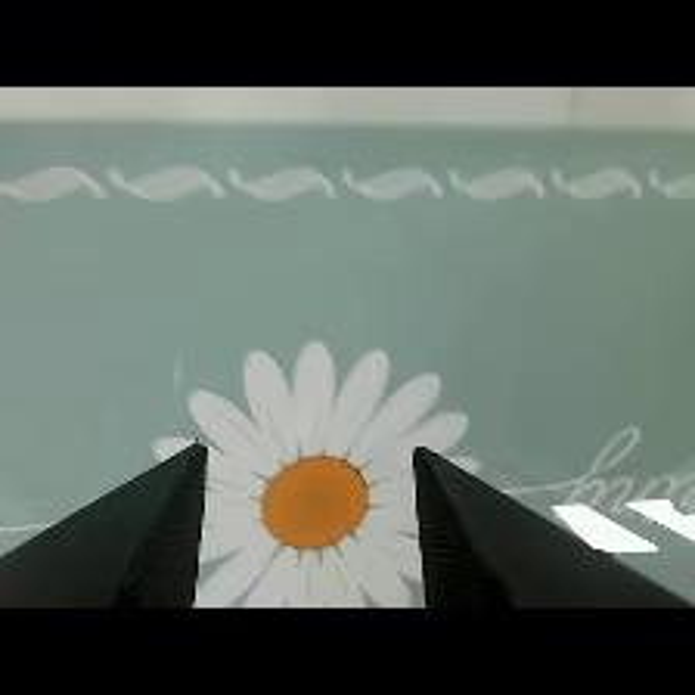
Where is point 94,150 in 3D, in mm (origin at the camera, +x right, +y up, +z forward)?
(-66, 60, 215)

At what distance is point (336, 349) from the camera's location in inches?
9.61

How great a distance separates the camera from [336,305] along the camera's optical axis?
240 mm

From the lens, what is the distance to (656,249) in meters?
0.26

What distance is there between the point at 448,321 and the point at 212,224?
0.08 metres

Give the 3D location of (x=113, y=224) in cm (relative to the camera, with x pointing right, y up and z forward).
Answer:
(-6.2, 4.0, 22.1)

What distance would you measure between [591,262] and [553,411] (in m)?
0.05

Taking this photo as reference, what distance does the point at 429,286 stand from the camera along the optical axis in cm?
24.4

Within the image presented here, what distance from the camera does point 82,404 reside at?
9.21 inches

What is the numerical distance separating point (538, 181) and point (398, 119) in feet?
0.17

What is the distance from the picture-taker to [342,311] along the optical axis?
241mm

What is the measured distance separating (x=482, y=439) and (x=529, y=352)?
0.114 ft

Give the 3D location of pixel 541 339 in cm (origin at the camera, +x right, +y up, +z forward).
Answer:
(7.5, 0.7, 25.7)

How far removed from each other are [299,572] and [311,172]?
138 mm

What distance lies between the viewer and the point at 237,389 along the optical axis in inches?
9.52

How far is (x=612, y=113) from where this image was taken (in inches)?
9.38

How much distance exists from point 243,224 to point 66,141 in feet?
0.18

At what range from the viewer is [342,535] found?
26.3 centimetres
